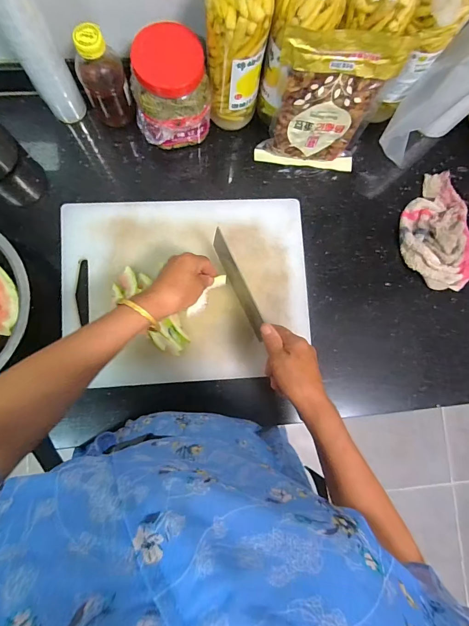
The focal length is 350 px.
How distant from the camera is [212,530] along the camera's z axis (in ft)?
0.554

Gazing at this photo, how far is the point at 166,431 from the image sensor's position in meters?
0.402

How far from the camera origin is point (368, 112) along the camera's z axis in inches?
20.86

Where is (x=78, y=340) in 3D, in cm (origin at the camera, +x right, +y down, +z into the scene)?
(-15.5, 2.7, 34.4)

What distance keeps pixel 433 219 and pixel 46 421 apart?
0.634 meters

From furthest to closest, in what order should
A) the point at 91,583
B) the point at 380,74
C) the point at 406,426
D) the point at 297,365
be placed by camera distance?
the point at 406,426
the point at 380,74
the point at 297,365
the point at 91,583

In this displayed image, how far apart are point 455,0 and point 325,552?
0.596 m

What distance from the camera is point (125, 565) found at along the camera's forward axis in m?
0.149

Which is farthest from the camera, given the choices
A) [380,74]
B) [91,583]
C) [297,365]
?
[380,74]

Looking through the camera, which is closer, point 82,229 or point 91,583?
point 91,583

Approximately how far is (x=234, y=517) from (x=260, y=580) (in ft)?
0.099

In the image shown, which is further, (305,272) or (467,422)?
(467,422)

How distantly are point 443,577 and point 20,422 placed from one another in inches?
67.89

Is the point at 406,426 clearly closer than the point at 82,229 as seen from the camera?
No

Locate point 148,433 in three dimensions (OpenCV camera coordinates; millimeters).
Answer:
(-100, 140, 400)

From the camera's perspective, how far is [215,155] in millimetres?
663

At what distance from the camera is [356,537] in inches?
7.33

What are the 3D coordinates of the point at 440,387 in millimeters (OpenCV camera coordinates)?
(349, 126, 587)

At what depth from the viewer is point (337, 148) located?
23.13 inches

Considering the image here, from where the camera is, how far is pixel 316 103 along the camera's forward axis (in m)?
0.504

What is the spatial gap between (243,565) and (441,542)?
1.626 meters

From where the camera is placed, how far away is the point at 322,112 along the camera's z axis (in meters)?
0.515

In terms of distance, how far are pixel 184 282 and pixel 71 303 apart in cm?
23.2
